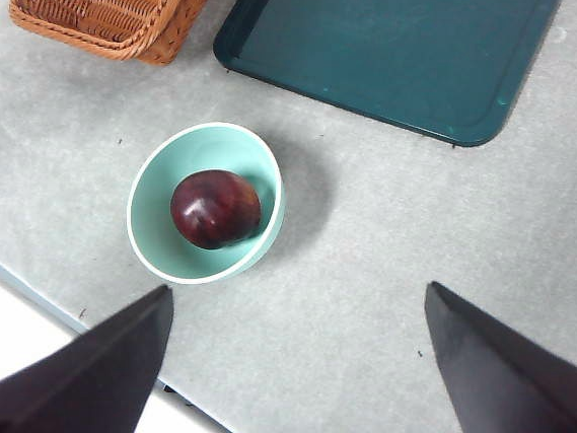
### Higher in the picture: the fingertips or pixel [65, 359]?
the fingertips

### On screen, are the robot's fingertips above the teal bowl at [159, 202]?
no

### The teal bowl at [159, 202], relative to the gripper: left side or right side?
left

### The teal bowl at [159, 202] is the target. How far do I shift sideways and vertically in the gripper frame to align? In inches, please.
left 4.4 / down 2.8

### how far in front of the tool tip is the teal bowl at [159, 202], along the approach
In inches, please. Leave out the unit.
9.1

